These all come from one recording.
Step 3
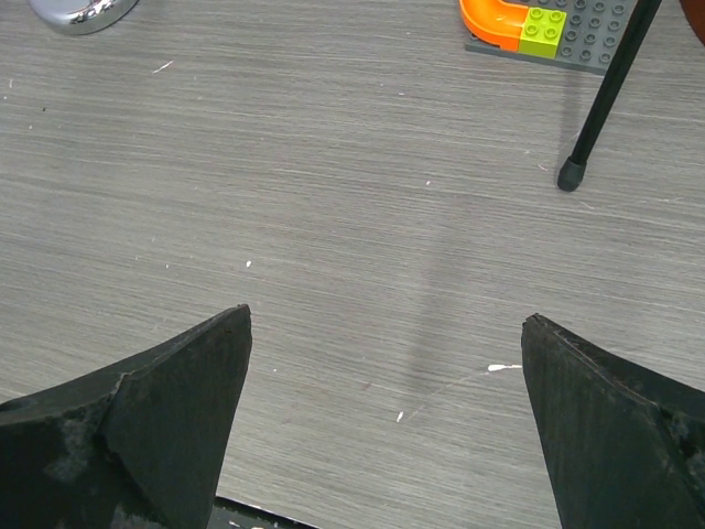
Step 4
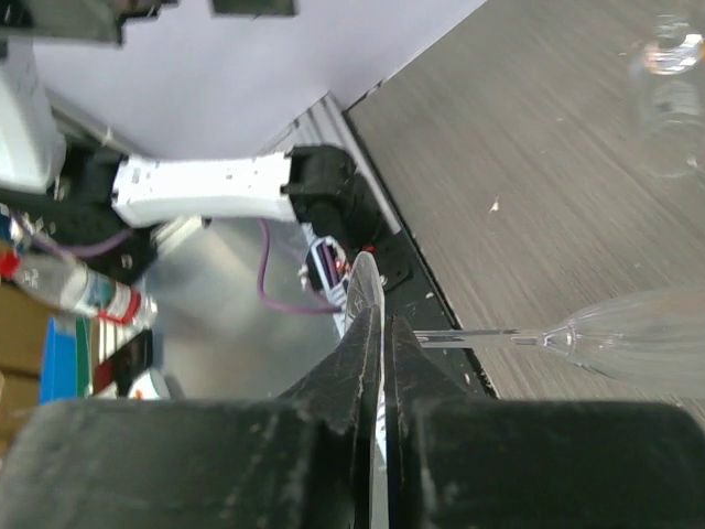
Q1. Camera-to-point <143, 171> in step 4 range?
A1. 54.1 cm

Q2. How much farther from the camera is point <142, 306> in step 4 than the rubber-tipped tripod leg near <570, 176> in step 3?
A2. 44.4 cm

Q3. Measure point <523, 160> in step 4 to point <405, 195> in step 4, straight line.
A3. 15.6 cm

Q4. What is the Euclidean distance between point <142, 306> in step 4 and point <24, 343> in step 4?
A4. 189.0 cm

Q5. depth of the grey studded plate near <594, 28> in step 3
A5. 38.9 cm

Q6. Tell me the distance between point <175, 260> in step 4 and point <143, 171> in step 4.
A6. 35.4 cm

